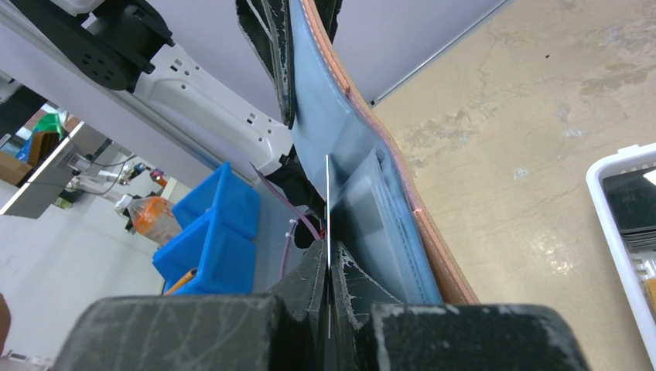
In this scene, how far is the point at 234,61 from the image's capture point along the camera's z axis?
674 millimetres

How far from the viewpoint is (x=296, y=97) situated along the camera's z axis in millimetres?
153

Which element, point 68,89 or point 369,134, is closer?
point 369,134

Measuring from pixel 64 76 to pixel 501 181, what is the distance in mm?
850

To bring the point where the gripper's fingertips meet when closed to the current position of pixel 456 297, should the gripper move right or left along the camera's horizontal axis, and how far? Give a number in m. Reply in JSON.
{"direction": "right", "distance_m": 0.038}

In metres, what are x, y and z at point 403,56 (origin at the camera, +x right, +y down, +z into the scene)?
(0.147, -0.285, 0.711)

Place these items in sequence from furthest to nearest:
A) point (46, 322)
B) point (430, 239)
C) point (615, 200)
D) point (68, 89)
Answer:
1. point (46, 322)
2. point (68, 89)
3. point (615, 200)
4. point (430, 239)

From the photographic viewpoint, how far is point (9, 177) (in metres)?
2.36

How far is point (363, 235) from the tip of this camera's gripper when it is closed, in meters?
0.03

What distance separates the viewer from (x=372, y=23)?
66.2cm

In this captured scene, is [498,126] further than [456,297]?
Yes

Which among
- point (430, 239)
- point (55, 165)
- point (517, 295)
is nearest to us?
point (430, 239)

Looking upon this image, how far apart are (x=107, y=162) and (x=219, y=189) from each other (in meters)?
0.65

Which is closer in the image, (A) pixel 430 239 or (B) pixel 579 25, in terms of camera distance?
(A) pixel 430 239

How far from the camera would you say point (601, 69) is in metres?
0.39

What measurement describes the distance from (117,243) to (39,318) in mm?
713

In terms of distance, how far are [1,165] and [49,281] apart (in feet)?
2.85

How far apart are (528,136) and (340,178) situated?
36.3 cm

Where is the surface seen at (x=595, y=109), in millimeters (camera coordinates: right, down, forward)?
(290, -90, 369)

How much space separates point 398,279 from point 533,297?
26.8cm

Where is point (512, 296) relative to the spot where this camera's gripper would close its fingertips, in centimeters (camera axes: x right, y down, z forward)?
(17.3, 7.6, 17.2)

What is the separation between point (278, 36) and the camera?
0.473ft

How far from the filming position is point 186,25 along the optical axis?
2.037 ft

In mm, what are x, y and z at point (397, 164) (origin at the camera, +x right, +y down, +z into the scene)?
(19, -8, 102)

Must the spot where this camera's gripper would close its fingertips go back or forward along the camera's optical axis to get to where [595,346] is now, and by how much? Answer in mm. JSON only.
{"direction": "forward", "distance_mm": 112}

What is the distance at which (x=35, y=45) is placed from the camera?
1.985 feet

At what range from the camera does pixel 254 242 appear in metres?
0.69
